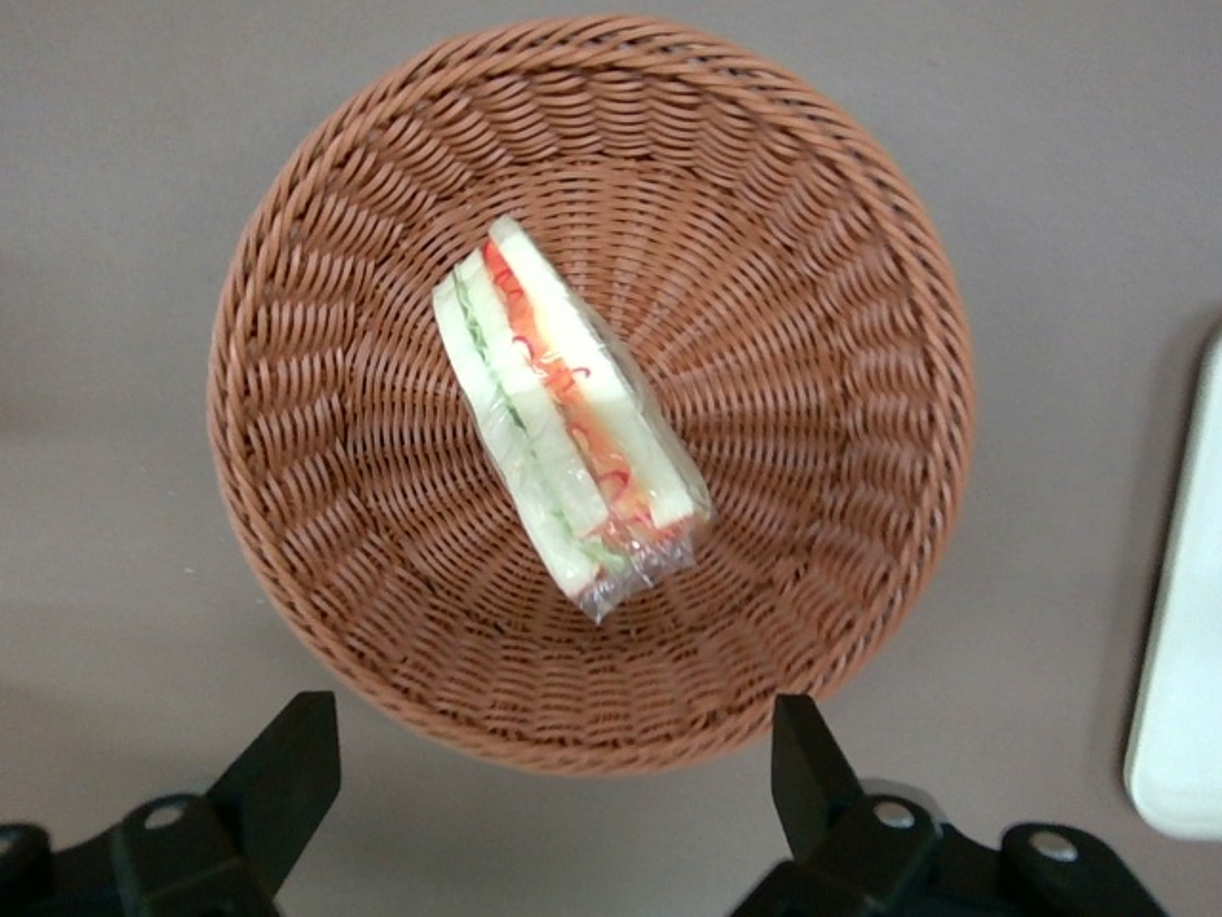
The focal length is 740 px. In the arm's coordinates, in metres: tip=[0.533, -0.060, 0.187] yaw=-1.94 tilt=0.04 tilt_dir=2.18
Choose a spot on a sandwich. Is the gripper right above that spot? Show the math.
Sandwich: pixel (566, 423)
Where the gripper would land: (577, 612)
Error right in the image ~ -0.005 m
Error up in the image ~ 0.052 m
Image right, in the arm's axes = (cos(yaw), sin(yaw)) = (cos(-1.94), sin(-1.94)) = (-0.361, -0.933)
Image up, in the arm's axes = (-sin(yaw), cos(yaw)) = (0.933, -0.361)
Move = error right * image right + error up * image up = -0.005 * (-0.361, -0.933) + 0.052 * (0.933, -0.361) = (0.050, -0.014) m
New position = tip + move = (0.533, -0.060) + (0.050, -0.014) = (0.583, -0.074) m
Distance to move = sqrt(0.050**2 + (-0.014)**2) = 0.052 m
Lined up (within 0.02 m)? 0.052 >= 0.02, so no
